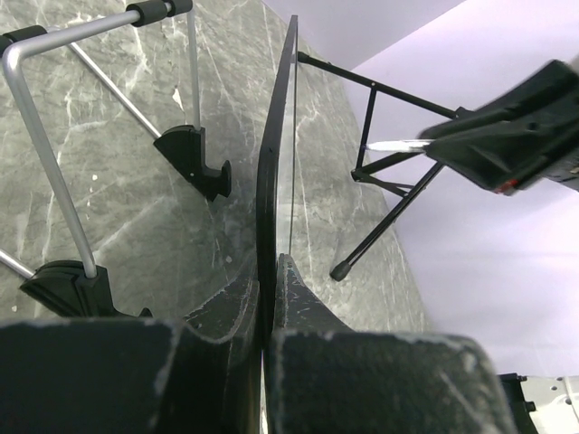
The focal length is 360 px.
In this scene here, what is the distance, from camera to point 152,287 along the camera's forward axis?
0.24 meters

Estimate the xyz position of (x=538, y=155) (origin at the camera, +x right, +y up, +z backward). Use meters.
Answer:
(0.204, 0.052, -0.285)

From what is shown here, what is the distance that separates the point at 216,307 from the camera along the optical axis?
0.09 m

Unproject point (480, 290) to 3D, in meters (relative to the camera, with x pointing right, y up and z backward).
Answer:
(0.422, -0.156, -0.769)

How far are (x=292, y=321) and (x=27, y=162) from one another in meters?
0.20

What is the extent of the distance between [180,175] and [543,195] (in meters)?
0.74

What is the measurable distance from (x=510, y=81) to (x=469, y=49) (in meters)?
0.12

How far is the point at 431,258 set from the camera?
81.9 cm

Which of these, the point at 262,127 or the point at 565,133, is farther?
the point at 262,127

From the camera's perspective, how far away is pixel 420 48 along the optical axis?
2.749ft

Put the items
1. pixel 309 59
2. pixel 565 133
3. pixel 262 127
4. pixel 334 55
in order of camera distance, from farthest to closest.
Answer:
1. pixel 334 55
2. pixel 309 59
3. pixel 262 127
4. pixel 565 133

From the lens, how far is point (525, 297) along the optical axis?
2.391 feet

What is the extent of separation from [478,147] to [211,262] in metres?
0.24

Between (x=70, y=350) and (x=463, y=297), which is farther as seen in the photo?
(x=463, y=297)

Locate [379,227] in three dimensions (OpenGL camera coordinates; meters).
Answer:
(0.125, -0.011, -0.486)

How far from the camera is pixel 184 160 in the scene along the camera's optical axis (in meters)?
0.29

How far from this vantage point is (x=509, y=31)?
743 mm

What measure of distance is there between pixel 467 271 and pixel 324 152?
443 millimetres

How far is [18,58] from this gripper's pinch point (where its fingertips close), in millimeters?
112

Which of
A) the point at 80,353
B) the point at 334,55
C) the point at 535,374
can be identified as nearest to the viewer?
the point at 80,353

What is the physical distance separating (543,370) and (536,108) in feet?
2.18

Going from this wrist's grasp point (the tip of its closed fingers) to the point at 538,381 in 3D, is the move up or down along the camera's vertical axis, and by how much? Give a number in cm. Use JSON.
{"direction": "down", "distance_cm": 20.2}

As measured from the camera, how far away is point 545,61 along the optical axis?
2.330 feet

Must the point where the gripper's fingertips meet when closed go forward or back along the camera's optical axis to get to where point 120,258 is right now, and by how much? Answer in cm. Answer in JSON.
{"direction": "forward", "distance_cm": 8.1}

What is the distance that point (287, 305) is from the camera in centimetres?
9.0

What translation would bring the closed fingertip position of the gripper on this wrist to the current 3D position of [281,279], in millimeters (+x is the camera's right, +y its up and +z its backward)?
(4, -1, 39)

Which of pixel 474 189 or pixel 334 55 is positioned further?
pixel 334 55
